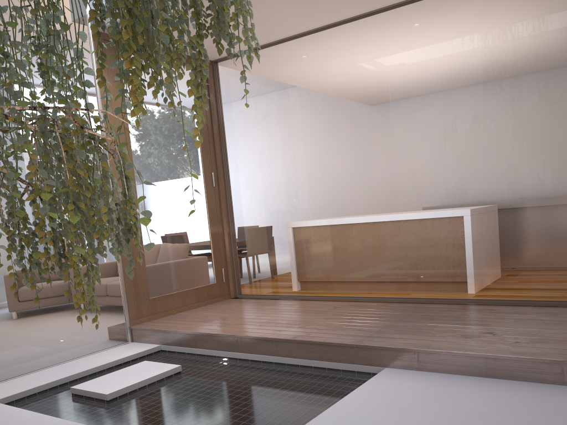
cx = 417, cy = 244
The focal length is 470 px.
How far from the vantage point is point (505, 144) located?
3501 mm

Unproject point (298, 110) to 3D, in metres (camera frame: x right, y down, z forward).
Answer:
(-1.11, -1.24, 4.34)

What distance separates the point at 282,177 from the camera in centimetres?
452

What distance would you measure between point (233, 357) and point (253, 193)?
1.88 meters

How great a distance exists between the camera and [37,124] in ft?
4.60

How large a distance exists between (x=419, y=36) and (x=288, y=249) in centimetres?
229

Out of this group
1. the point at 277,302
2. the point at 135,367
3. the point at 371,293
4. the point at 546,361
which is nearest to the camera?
the point at 546,361

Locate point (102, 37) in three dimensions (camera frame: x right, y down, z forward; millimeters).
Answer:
(-2600, -1694, 3826)

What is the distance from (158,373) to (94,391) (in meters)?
0.36

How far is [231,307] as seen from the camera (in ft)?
14.5

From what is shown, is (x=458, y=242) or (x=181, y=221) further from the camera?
(x=181, y=221)

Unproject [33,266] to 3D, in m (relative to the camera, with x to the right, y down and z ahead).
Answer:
(-1.39, 0.08, 1.70)

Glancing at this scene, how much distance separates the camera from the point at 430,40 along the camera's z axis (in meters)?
3.67

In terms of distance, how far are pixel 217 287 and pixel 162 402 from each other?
219cm

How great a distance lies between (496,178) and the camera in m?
3.56

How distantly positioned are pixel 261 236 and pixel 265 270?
1.16 feet

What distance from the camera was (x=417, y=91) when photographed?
3.77 meters

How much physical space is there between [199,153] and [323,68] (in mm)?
1561

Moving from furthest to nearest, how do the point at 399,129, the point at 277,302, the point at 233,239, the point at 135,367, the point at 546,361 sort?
the point at 233,239, the point at 277,302, the point at 399,129, the point at 135,367, the point at 546,361

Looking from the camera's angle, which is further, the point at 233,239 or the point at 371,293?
the point at 233,239

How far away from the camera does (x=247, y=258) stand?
15.9 ft

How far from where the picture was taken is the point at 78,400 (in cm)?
288
